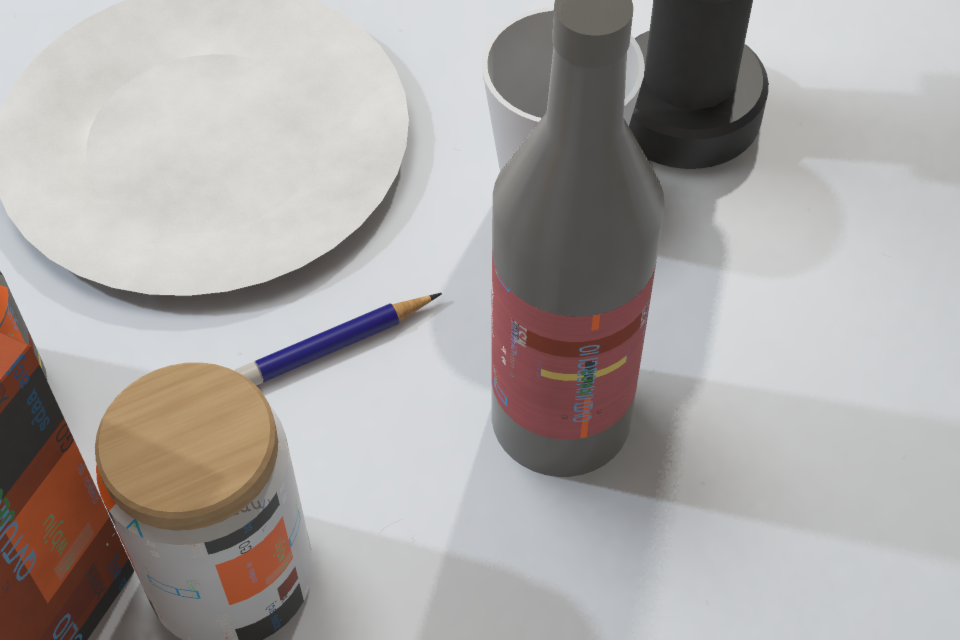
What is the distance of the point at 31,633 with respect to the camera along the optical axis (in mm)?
679

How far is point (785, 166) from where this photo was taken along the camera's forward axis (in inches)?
35.76

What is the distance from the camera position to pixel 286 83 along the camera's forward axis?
94.3 cm

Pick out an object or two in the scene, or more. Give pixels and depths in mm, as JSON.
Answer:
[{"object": "marker", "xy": [331, 340], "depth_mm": 824}, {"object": "bottle", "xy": [574, 257], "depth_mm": 632}]

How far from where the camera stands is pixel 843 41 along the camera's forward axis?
0.968m

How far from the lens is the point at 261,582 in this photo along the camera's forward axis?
686 millimetres

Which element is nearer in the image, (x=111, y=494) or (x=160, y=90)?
(x=111, y=494)

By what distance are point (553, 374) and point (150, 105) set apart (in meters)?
0.368

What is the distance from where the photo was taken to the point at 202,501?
0.622m

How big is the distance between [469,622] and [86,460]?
225mm

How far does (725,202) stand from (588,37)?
357mm

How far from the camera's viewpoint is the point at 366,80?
933mm

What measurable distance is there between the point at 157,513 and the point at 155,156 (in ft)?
1.140

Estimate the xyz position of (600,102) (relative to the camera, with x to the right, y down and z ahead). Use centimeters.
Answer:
(4.7, -8.5, 58.4)

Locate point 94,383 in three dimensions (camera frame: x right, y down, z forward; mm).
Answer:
(-213, 35, 823)

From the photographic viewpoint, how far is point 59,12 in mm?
986

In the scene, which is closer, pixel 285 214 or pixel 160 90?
pixel 285 214
